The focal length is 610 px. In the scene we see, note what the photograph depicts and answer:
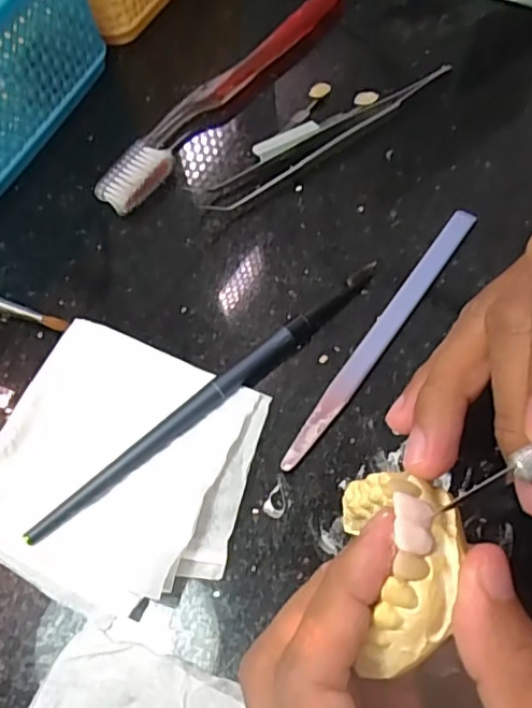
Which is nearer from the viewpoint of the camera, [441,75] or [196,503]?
[196,503]

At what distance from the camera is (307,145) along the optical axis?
0.29 m

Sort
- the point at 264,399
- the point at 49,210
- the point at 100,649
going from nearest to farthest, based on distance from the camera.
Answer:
the point at 100,649, the point at 264,399, the point at 49,210

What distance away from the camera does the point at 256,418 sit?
0.23 m

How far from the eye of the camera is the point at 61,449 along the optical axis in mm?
225

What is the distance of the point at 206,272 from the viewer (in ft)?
0.88

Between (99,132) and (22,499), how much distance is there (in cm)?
18.7

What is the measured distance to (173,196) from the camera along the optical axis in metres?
0.29

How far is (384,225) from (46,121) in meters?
0.17

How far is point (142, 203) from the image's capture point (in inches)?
11.29

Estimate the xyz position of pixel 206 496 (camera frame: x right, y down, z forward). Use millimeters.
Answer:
(-20, 51, 211)

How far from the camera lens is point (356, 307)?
254 millimetres

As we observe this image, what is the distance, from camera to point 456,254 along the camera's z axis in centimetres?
25.9

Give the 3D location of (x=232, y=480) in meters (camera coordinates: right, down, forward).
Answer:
(-0.011, 0.046, 0.216)

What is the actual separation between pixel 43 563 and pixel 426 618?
0.13 m

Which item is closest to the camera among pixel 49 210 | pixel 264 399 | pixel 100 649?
pixel 100 649

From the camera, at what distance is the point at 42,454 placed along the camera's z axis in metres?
0.22

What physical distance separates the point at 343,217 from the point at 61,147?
0.477 feet

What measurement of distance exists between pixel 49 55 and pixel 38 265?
0.333ft

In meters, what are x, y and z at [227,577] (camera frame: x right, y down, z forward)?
(-0.013, 0.077, 0.206)

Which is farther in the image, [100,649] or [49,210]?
[49,210]
